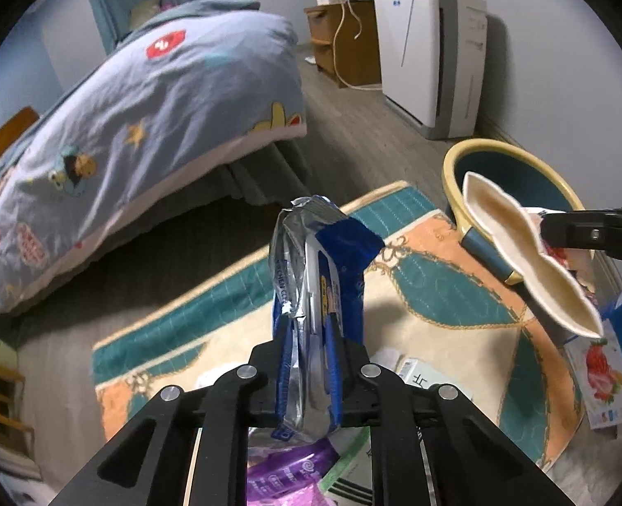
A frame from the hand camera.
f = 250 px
(1) Find the depth of the surface at x=315, y=434.
Solution: 10.2 centimetres
(2) Please identify which of the surface at x=491, y=338 and the surface at x=365, y=221 is nearest the camera.
Solution: the surface at x=491, y=338
(3) Give me the range from the camera to the surface at x=467, y=286.
Solution: 22.3 centimetres
(4) I want to know how far the surface at x=167, y=183 is from the camera.
Solution: 36.8 centimetres
(5) How far from the camera would you say the surface at x=517, y=297 is?
Solution: 20.0 centimetres
